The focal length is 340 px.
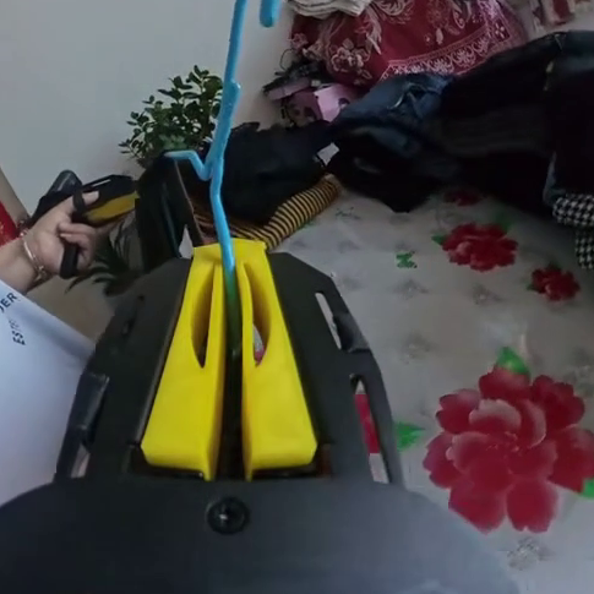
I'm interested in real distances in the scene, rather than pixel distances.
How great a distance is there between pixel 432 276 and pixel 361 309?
156 mm

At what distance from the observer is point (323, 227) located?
0.904m

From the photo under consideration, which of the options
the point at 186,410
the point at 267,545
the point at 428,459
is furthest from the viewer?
the point at 428,459

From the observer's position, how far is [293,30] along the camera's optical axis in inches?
57.23

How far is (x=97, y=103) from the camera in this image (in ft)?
4.119

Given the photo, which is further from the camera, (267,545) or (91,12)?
(91,12)

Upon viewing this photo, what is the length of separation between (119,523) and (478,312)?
614 millimetres

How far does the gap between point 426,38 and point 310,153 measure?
106.2 centimetres

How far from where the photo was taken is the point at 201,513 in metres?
0.048

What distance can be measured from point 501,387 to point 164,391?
0.509 meters

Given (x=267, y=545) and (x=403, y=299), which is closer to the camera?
(x=267, y=545)

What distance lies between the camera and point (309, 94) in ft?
4.478

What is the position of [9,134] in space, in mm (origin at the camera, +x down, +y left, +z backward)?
(-764, 1346, -1122)

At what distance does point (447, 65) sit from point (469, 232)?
116.3cm

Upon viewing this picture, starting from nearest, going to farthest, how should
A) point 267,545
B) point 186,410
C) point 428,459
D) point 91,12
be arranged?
point 267,545
point 186,410
point 428,459
point 91,12

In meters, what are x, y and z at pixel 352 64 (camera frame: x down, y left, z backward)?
(-0.955, -0.284, -1.261)

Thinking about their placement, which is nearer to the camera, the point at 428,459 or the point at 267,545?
the point at 267,545

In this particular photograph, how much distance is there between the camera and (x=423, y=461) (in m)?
0.410

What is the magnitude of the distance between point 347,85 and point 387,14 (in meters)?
0.389

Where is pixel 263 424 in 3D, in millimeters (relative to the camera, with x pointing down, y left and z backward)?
(26, 6, -67)

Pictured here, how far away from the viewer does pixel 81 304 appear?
69.56 inches

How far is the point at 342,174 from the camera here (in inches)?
40.15

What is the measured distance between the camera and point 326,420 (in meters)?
0.070
